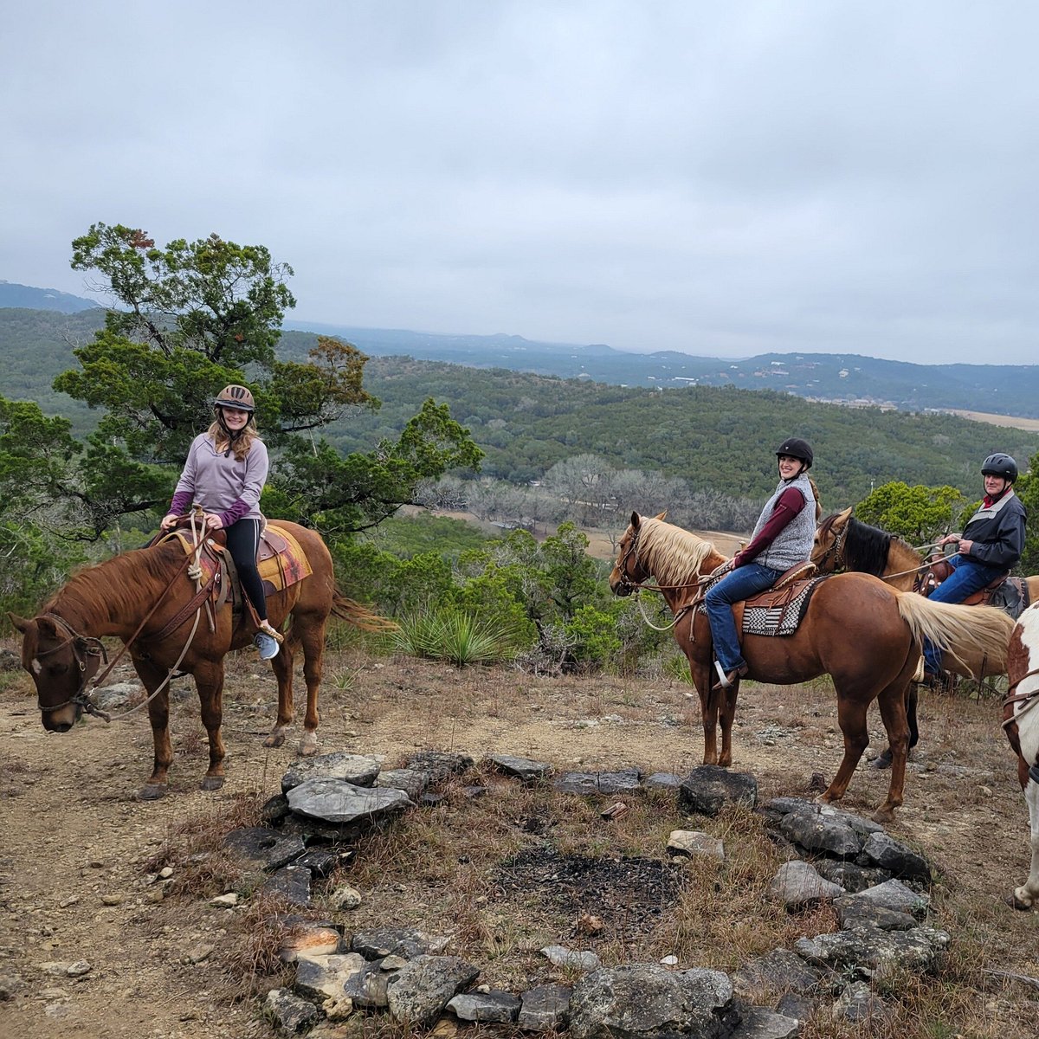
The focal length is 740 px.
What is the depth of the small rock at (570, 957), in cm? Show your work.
Endpoints: (540, 952), (600, 963)
Real size ≈ 28.1 cm
Size in pixels = √((600 - 540)² + (963 - 952)²) = 61 px
Distance = focal length · real size / size in pixels = 740 · 28.1 / 61 = 340.9 cm
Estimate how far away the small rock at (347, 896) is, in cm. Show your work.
Endpoints: (329, 898), (362, 898)
Real size ≈ 17.7 cm
Size in pixels = 362 - 329 = 33 px
Distance = focal length · real size / size in pixels = 740 · 17.7 / 33 = 396.9 cm
